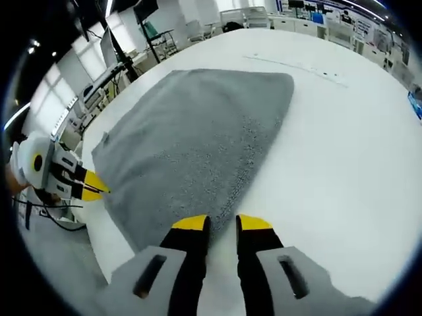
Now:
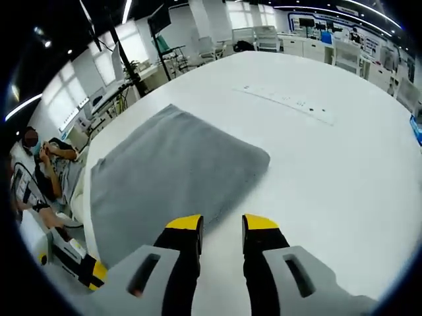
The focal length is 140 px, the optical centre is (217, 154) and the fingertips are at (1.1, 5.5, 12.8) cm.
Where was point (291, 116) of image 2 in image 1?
[307, 78]
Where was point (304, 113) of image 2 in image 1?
[320, 76]
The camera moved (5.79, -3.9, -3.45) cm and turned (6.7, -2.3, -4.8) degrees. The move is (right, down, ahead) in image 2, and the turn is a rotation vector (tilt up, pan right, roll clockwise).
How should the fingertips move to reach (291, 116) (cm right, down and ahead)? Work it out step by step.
Match in image 1: (307, 78)
Lens distortion: too large to triangulate
Depth: about 25.0 cm
Right of the camera: about 15.3 cm
Down from the camera: about -7.9 cm
From the fingertips = (right, down, depth) - fingertips = (15.3, -7.9, 25.0) - (1.1, 5.5, 12.8) = (14.2, -13.4, 12.2) cm
Would the fingertips close on that exact spot? no
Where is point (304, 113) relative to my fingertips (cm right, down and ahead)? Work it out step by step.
Match in image 1: (320, 76)
Lens distortion: too large to triangulate
Depth: about 24.7 cm
Right of the camera: about 18.8 cm
Down from the camera: about -8.8 cm
From the fingertips = (right, down, depth) - fingertips = (18.8, -8.8, 24.7) - (1.1, 5.5, 12.8) = (17.7, -14.3, 11.9) cm
Would the fingertips close on that exact spot? no
